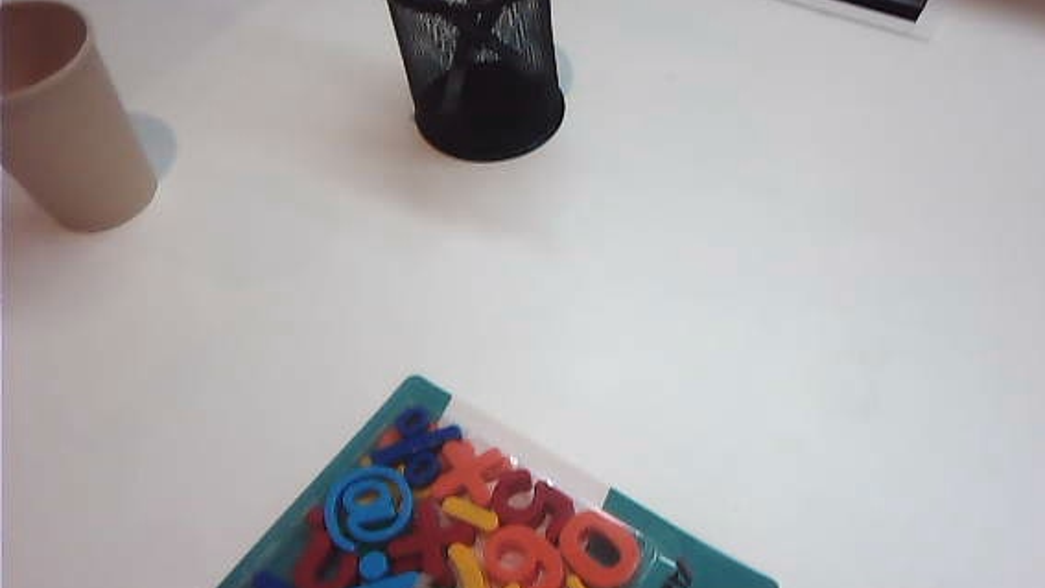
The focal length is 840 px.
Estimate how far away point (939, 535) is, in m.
0.320
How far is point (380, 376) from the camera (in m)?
0.369
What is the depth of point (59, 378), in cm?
37.2
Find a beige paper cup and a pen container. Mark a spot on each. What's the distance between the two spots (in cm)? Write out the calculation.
Beige paper cup: at (70, 148), depth ≈ 37.8 cm
Pen container: at (476, 56), depth ≈ 40.1 cm
Offset in the image plane ≈ 18.5 cm
Depth offset = 40.1 − 37.8 = 2.3 cm
Total distance = √(offset in the image plane² + depth offset²) = √(18.5² + 2.3²) = 18.6 cm
